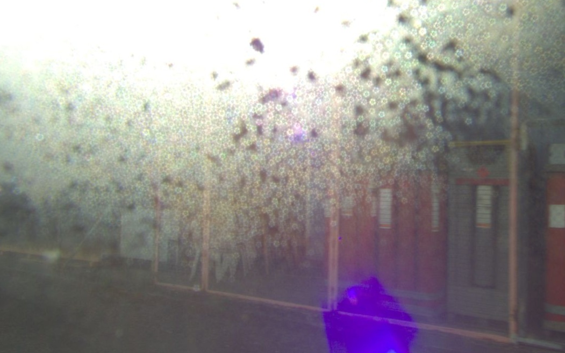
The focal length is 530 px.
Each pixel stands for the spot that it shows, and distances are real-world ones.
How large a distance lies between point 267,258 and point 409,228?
361 cm

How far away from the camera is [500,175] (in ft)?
17.2

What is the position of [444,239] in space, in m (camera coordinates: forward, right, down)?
(5.63, 1.76, 0.66)

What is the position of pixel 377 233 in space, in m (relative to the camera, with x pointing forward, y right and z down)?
(5.95, 1.09, 0.63)

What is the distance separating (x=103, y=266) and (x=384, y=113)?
542cm

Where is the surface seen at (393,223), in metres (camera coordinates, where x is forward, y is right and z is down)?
(5.76, 1.23, 0.50)

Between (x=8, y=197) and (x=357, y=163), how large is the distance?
12.1m

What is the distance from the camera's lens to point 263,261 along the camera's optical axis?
10.0 meters

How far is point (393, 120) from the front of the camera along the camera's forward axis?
7.53 metres

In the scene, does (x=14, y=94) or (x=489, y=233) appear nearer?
(x=489, y=233)

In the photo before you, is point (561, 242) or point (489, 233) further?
point (489, 233)

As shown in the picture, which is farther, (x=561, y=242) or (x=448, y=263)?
(x=448, y=263)

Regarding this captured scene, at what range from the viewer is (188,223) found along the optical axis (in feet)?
28.0

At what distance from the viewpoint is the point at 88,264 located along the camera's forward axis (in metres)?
9.03

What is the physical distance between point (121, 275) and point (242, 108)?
1302 centimetres

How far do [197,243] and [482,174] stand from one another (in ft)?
14.4

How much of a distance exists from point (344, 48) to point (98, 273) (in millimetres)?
5294

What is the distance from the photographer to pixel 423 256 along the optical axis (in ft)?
18.2

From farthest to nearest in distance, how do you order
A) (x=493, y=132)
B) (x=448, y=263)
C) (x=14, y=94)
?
(x=14, y=94), (x=493, y=132), (x=448, y=263)

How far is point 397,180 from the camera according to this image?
5755mm

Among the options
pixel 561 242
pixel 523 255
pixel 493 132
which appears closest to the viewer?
pixel 561 242

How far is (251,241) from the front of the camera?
28.6 ft

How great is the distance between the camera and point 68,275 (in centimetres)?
839
